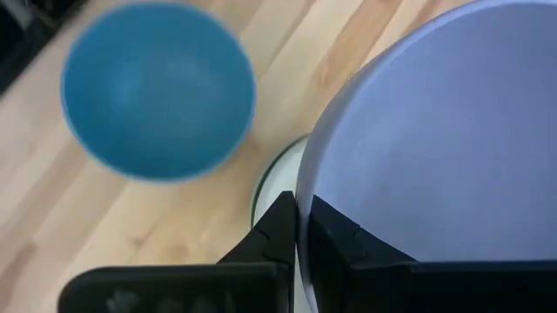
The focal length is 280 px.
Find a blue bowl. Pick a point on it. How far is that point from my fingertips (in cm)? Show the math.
Where the fingertips would meet: at (305, 204), depth ≈ 10.9 cm
Blue bowl: at (159, 85), depth ≈ 27.9 cm
Forward = object depth − fingertip depth = 27.9 − 10.9 = 17.0 cm
Right of the fingertips ≈ -12.7 cm
Down from the fingertips ≈ -8.8 cm
Distance = √(forward² + right² + down²) = √(17.0² + (-12.7)² + (-8.8)²) = 23.0 cm
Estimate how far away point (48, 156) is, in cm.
26.8
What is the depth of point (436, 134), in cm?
12.6
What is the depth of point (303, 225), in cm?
9.0
